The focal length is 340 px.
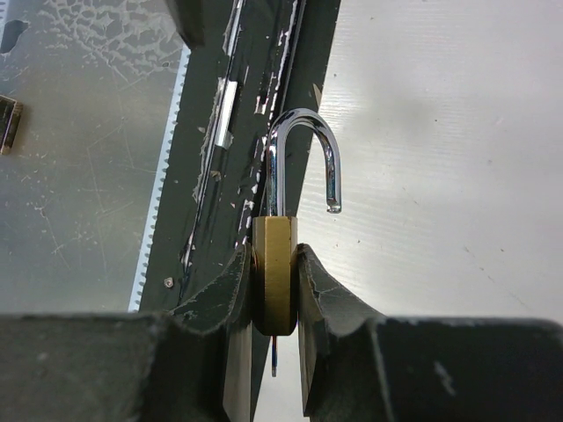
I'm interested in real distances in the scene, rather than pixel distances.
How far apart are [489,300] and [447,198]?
0.282ft

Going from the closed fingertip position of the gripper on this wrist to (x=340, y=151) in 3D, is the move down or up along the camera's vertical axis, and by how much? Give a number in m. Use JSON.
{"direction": "up", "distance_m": 0.073}

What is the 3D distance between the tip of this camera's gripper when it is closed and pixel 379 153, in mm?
191

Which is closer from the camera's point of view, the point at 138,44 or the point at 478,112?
the point at 478,112

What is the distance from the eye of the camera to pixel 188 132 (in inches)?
14.74

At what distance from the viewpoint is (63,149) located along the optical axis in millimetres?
445

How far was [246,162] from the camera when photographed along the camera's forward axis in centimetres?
35.0

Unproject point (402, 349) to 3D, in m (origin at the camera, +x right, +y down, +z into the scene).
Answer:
(0.012, 0.013, 0.033)

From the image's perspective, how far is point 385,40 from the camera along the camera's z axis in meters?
0.308

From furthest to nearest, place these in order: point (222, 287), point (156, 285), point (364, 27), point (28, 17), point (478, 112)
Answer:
1. point (28, 17)
2. point (156, 285)
3. point (364, 27)
4. point (478, 112)
5. point (222, 287)

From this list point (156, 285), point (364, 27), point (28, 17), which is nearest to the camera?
point (364, 27)

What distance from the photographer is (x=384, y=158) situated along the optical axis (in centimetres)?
30.2

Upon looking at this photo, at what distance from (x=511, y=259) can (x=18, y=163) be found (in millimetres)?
597

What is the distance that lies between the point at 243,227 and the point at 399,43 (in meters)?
0.223

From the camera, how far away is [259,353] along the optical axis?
0.335 m

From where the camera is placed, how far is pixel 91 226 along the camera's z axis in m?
0.418

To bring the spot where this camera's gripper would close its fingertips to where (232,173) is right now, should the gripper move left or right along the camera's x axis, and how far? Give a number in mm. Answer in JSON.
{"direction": "left", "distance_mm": 48}

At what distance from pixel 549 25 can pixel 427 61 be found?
0.286ft

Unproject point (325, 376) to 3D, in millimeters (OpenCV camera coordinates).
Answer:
(8, 28, 58)

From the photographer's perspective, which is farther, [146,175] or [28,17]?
[28,17]

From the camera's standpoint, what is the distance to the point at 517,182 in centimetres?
26.4

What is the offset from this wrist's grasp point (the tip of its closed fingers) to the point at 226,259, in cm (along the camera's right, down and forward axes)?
(-5.4, 3.2, 20.0)

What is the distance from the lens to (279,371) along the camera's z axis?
0.325m

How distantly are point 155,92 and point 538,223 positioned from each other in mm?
396

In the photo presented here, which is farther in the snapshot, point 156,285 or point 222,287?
point 156,285

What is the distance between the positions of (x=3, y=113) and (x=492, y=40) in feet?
1.936

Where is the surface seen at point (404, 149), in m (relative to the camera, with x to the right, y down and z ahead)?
(0.106, -0.054, 0.296)
